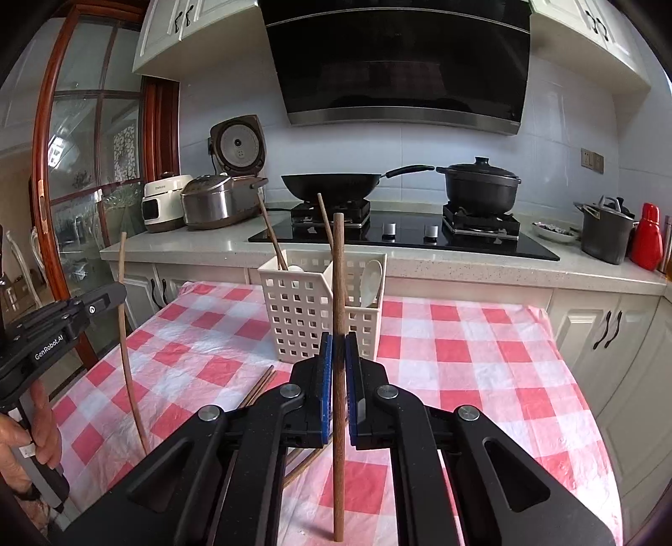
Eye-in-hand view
- Tell me by how much point column 534, row 136 is farther from the camera than the brown chopstick at column 338, row 294.
- 61.6 centimetres
- Which of point column 309, row 120 and the checked table at column 462, row 357 is at the greater distance from the camera?
- Point column 309, row 120
- I'd like to know the distance between the white basket at column 307, row 311 and the white spoon at column 372, row 282.
- 9.9 centimetres
- Is it the case that point column 467, row 206 lies farther from the camera than the white basket at column 307, row 311?
- Yes
- The white spoon at column 372, row 282 is how far from the camera?
- 35.2 centimetres
- Quick sanity check: point column 484, row 401 more than 16 centimetres out from the camera?
- Yes
- the depth at point column 507, row 336?
- 38.2 centimetres
- Estimate the camera's range to point column 506, row 424.
- 22.6 centimetres
